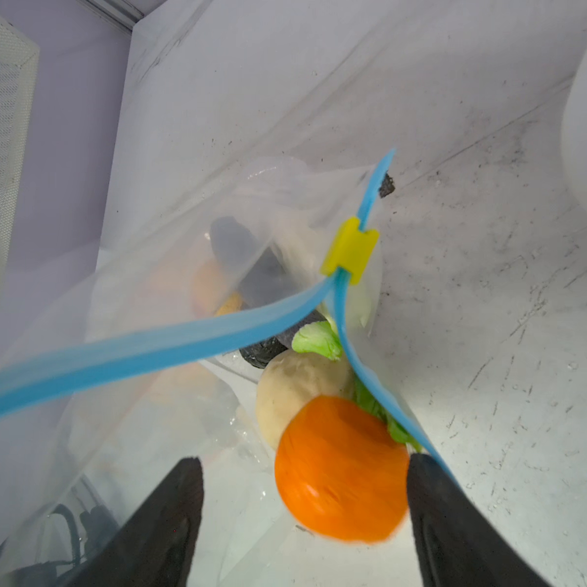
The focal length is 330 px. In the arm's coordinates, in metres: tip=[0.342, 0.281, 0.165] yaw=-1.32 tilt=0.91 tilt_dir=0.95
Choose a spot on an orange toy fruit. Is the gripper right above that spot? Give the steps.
Orange toy fruit: at (341, 463)
Spot straight below the gripper: (447, 403)
Offset right in the image ≈ -0.014 m
Offset up in the image ≈ -0.011 m
Image right, in the arm's axes = (cos(yaw), sin(yaw)) = (cos(-1.32), sin(-1.32)) = (0.248, -0.969)
Image up, in the arm's axes = (-sin(yaw), cos(yaw)) = (0.969, 0.248)
Move = offset right × image right + offset up × image up = -0.014 × (0.248, -0.969) + (-0.011) × (0.969, 0.248) = (-0.014, 0.011) m
Goal = tip + move = (0.342, 0.281) + (-0.014, 0.011) = (0.328, 0.292) m
Distance to move = √((-0.014)² + 0.011²) = 0.018 m
Lined up (within 0.02 m)? 0.018 < 0.02, so yes
